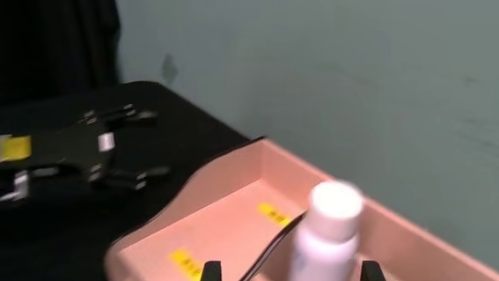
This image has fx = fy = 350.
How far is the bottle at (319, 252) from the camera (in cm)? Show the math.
Real span: about 4.3 cm
Edges: (293, 248), (355, 259)
Span in the image = sqrt((355 - 293)^2 + (259 - 248)^2) = 63 px
Depth = focal length * real span / span in the image = 350 * 4.3 / 63 = 23.9 cm
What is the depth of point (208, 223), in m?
0.342
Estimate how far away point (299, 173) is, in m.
0.359
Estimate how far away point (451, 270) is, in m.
0.272
